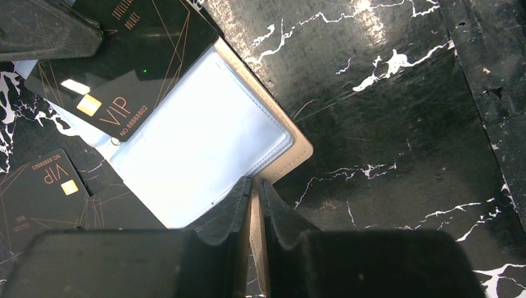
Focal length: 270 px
- Left/right offset of the thin glossy black VIP card located at 118,81 with respect to the end effector, in centimetres?
- left: 6.9 centimetres
- Tell me which way, left or right, the TCP should go for the cream-beige card holder located at 302,144.
- right
- Tell me the along-axis distance from the gripper's tips to the cream-beige card holder located at 302,144. (Unit: centimetres)
- roughly 1.1 centimetres
- What forward distance along the tool axis separates the fingertips from the thin glossy black VIP card located at 118,81, in centimetres?
- roughly 3.3 centimetres
